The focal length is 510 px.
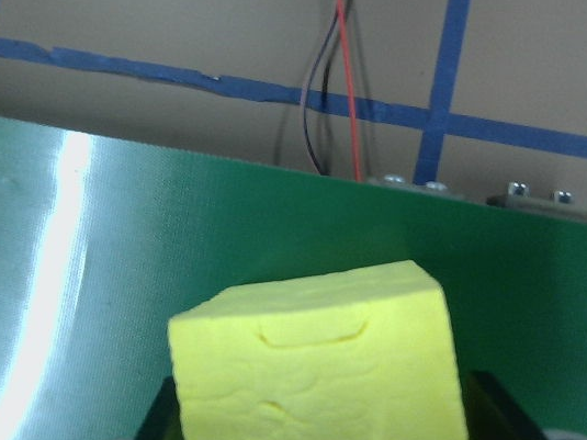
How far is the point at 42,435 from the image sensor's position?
0.585 ft

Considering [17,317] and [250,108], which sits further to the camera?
[250,108]

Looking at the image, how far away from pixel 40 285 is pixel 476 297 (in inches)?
5.89

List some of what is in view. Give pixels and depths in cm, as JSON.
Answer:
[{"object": "block", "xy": [318, 372], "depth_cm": 13.4}]

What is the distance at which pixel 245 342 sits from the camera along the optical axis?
13.6cm

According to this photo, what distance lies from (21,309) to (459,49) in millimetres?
213

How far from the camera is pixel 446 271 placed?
0.542 ft

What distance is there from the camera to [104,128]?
0.833ft

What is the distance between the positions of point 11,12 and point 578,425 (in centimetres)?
30.9

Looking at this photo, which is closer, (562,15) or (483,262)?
(483,262)

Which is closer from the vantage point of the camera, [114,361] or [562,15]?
[114,361]

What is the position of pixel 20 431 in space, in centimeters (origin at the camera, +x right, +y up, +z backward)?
(-9.6, -7.4, -17.9)

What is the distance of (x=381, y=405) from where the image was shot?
13.3 centimetres

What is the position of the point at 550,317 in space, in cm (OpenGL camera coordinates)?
(8.1, -3.1, -16.2)

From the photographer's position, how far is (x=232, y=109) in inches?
9.69

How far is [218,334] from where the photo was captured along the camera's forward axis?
13.6 cm

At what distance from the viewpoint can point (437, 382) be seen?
0.430 feet

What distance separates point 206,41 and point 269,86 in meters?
0.039
